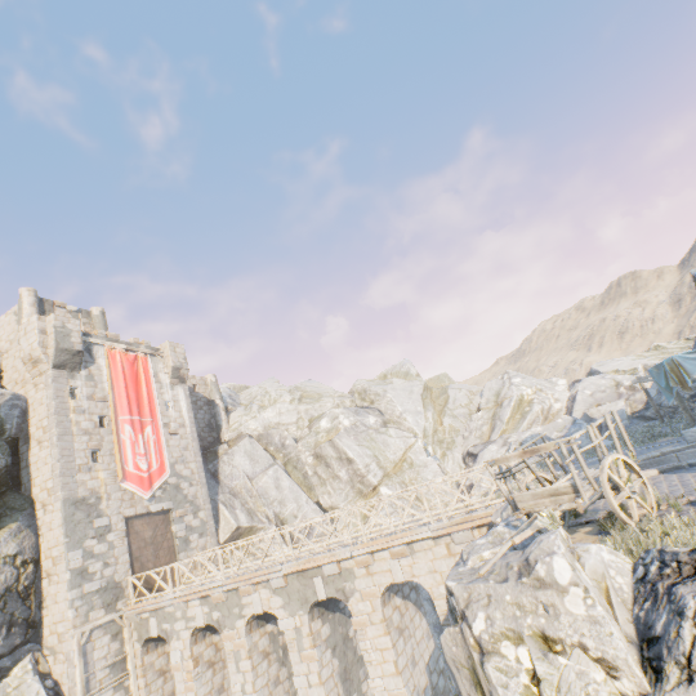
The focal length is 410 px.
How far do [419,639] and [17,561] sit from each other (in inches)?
662

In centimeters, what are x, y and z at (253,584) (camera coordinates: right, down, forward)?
(-377, 938, 1596)

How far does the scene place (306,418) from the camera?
3681 cm

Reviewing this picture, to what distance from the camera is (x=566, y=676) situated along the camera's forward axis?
4150 millimetres

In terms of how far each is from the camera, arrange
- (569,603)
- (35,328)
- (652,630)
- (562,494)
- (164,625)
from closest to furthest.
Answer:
(652,630) → (569,603) → (562,494) → (164,625) → (35,328)

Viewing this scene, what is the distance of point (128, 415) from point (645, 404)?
1319 inches

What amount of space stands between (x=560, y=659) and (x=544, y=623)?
334 mm

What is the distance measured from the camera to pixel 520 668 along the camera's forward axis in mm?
4529

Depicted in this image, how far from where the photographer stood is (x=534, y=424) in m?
31.1

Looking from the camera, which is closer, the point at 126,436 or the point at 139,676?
the point at 139,676

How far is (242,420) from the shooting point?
1356 inches

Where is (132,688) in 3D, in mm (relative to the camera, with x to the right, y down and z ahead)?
(-9400, 14864, 17295)

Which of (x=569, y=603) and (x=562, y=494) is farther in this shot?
(x=562, y=494)

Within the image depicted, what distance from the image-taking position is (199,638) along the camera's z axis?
56.7 ft

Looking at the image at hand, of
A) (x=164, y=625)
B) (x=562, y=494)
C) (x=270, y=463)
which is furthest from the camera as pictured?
(x=270, y=463)

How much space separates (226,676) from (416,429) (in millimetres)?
21378

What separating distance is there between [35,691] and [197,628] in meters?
5.93

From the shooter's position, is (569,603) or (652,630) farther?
(569,603)

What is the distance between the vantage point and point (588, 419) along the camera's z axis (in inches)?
1193

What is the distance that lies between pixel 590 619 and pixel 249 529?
26.1m

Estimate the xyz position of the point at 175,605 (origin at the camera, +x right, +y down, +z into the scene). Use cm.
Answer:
(-738, 1104, 1714)

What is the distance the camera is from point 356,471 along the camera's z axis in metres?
32.0

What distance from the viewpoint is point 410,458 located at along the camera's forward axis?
108ft
